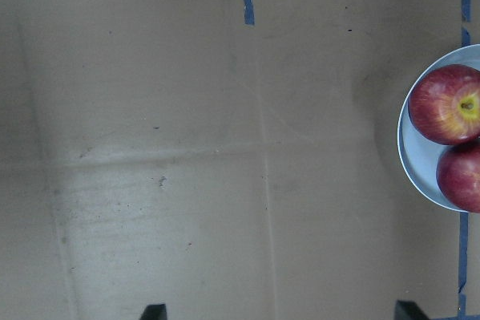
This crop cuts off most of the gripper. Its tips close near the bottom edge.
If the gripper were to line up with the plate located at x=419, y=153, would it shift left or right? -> Looks like right.
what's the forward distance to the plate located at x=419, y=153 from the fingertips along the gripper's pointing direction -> Approx. 0.269 m.
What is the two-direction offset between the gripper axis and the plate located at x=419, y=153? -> You'd move 0.176 m right and 0.059 m up.
